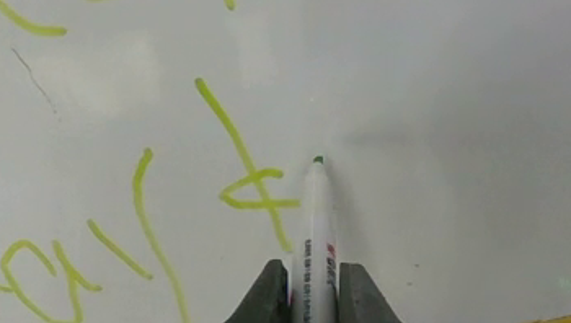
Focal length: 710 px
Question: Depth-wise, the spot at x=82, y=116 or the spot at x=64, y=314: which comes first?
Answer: The spot at x=82, y=116.

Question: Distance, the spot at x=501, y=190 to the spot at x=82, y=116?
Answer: Approximately 12.9 centimeters.

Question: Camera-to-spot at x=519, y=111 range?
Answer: Approximately 20.4 centimeters.

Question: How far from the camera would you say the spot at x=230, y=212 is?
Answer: Approximately 22.6 centimeters.

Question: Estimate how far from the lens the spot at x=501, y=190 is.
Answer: Approximately 21.6 centimeters.

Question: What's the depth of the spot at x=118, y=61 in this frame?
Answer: Approximately 20.6 centimeters.

